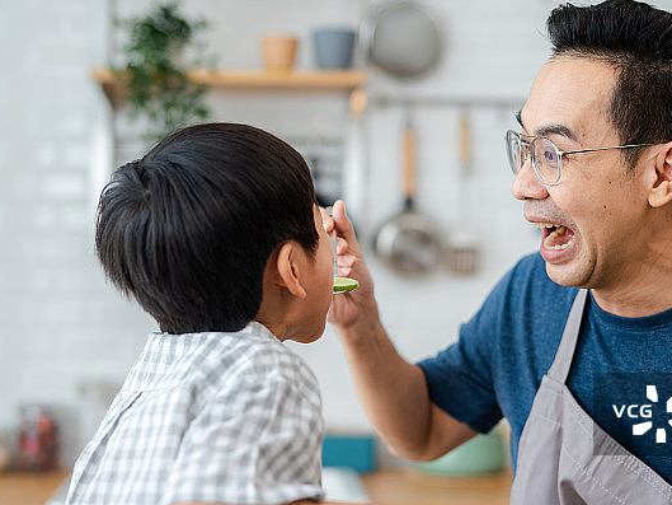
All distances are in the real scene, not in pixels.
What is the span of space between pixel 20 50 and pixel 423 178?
147 cm

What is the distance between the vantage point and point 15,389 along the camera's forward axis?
136 inches

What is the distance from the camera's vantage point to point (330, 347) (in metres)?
3.50

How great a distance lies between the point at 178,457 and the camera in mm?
1015

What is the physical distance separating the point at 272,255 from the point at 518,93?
2.50m

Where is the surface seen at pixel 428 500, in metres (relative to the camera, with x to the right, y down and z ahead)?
(0.28, 0.74, 2.95)

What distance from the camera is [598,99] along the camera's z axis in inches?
60.2

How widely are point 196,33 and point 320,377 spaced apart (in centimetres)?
127

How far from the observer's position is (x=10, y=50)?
3.46 m

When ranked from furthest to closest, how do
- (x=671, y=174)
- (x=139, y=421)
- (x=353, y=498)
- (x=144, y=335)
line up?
(x=144, y=335), (x=353, y=498), (x=671, y=174), (x=139, y=421)

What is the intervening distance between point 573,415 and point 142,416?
79 centimetres

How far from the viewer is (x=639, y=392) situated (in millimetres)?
1586

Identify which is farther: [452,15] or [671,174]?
[452,15]

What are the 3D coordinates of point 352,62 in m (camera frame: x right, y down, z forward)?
(0.06, -0.64, 3.36)

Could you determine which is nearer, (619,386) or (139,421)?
(139,421)

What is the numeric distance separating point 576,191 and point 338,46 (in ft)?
6.28

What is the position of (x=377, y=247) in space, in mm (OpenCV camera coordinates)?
(147, -18, 3468)

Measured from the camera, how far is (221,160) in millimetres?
1150

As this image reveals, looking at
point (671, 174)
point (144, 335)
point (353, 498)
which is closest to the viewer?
point (671, 174)

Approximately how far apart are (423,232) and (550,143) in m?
1.91

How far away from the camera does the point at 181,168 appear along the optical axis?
114 cm

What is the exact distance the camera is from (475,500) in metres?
2.94

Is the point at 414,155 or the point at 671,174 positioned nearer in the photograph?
the point at 671,174
